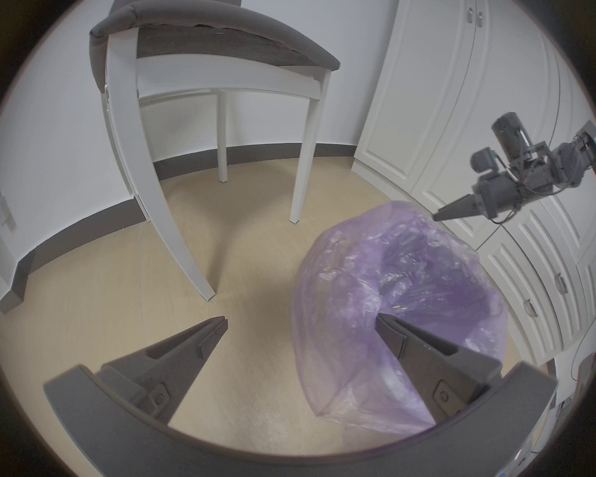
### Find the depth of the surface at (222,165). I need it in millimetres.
569

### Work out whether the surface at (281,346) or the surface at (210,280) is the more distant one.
surface at (210,280)

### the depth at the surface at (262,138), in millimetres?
723

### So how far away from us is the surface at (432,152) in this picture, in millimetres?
499

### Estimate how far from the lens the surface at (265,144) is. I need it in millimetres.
751

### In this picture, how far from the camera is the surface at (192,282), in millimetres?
244

